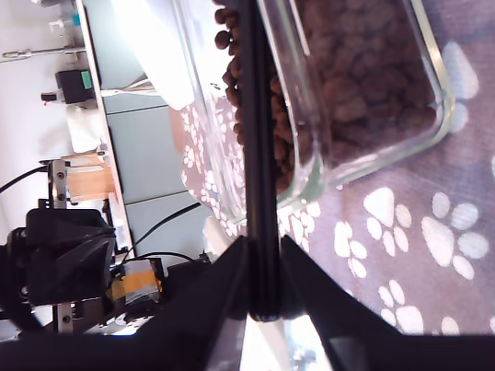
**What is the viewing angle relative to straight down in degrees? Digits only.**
73

